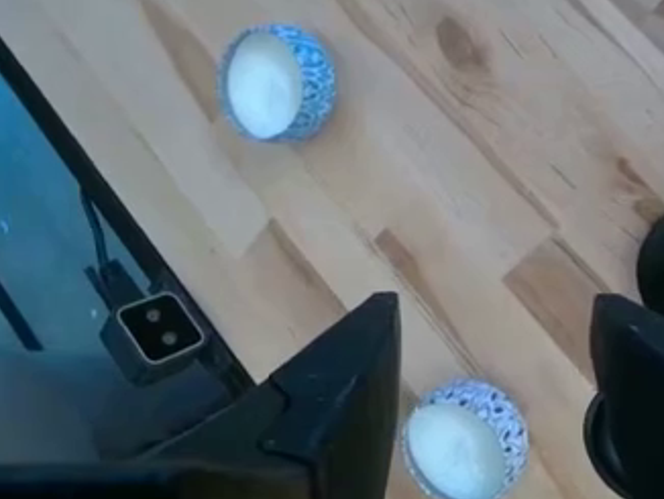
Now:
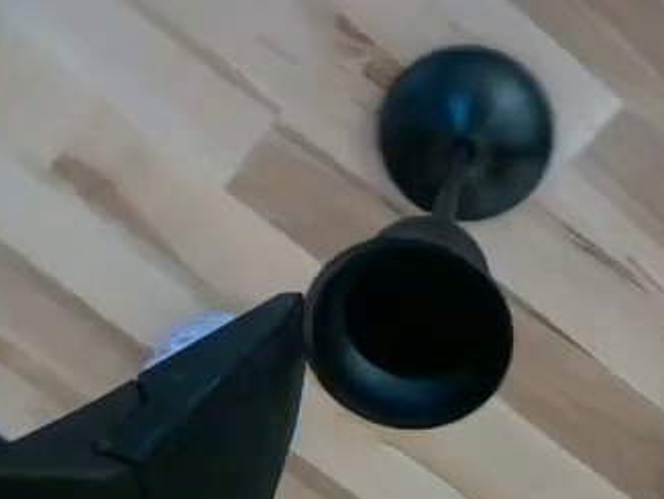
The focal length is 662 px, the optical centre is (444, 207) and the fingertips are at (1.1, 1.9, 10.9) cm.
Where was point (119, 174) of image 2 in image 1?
[421, 253]
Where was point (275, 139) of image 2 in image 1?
[551, 249]
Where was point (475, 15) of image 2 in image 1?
out of view
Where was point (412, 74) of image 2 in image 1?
out of view
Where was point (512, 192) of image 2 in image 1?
out of view
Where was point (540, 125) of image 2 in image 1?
out of view
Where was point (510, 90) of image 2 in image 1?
out of view
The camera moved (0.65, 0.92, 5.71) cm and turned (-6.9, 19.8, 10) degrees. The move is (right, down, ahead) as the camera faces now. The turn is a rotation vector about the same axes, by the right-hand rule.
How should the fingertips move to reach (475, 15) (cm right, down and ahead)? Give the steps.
In image 1: out of view, so can't triangulate
Estimated depth ≈ 25.1 cm
Right of the camera = (x - centre x) * depth / focal length = (475 - 444) * 25.1 / 662 = 1.2 cm
Down from the camera = (y - centre y) * depth / focal length = (15 - 207) * 25.1 / 662 = -7.3 cm
Offset = (right, down, depth) - fingertips = (1.2, -7.3, 25.1) - (1.1, 1.9, 10.9) = (0.1, -9.2, 14.2) cm
Between the fingers? no
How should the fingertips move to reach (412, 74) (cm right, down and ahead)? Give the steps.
In image 1: out of view, so can't triangulate
Estimated depth ≈ 25.2 cm
Right of the camera = (x - centre x) * depth / focal length = (412 - 444) * 25.2 / 662 = -1.2 cm
Down from the camera = (y - centre y) * depth / focal length = (74 - 207) * 25.2 / 662 = -5.1 cm
Offset = (right, down, depth) - fingertips = (-1.2, -5.1, 25.2) - (1.1, 1.9, 10.9) = (-2.3, -7.0, 14.3) cm
Between the fingers? no
